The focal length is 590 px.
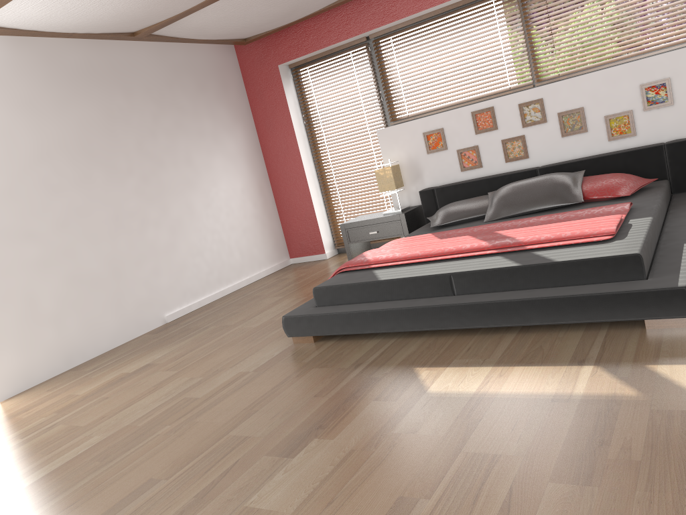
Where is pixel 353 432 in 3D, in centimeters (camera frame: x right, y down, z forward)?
(4, 68, 232)

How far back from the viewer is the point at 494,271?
9.94 feet

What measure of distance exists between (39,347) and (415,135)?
141 inches

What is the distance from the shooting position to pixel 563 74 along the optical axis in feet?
16.3

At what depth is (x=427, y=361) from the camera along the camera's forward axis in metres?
2.86

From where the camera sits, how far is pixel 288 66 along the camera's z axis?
6325mm

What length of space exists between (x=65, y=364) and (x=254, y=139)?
3.14m

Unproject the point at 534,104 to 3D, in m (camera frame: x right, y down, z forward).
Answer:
(1.58, -1.26, 4.89)

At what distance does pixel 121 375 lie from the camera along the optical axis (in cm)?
394

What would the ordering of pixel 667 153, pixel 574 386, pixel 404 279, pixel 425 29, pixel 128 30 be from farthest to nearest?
pixel 425 29
pixel 128 30
pixel 667 153
pixel 404 279
pixel 574 386

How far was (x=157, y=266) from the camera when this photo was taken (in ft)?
17.1

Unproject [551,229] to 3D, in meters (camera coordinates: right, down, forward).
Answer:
(1.19, -0.16, 3.39)

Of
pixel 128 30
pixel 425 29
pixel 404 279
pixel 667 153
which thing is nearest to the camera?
pixel 404 279

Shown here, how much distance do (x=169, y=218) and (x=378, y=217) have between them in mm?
1896

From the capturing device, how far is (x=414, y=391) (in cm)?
256

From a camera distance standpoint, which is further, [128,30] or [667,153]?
[128,30]

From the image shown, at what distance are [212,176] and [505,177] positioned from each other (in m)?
2.82

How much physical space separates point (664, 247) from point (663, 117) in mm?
1846

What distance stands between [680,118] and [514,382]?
3099 millimetres

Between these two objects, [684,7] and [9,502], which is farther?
[684,7]

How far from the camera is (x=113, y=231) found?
4.89 m

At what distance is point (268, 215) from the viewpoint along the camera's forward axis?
6.56 meters

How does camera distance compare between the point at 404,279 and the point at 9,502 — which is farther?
the point at 404,279
